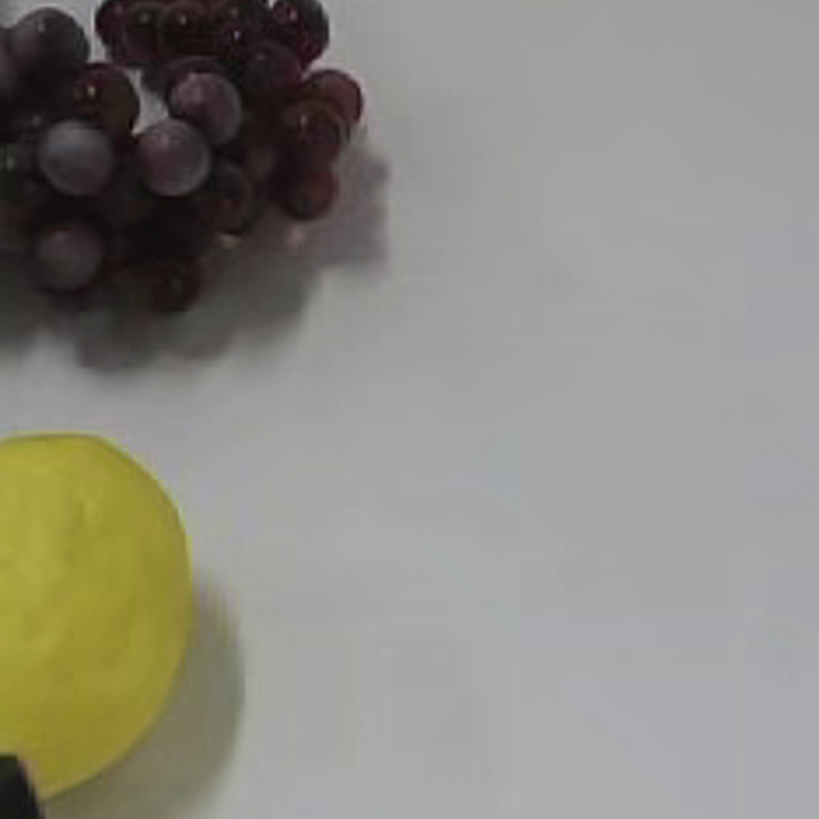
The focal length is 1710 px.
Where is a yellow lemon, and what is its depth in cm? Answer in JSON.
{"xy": [47, 603], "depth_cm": 33.2}
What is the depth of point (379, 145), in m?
0.503
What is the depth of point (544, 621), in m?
0.403
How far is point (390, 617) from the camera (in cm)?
40.1
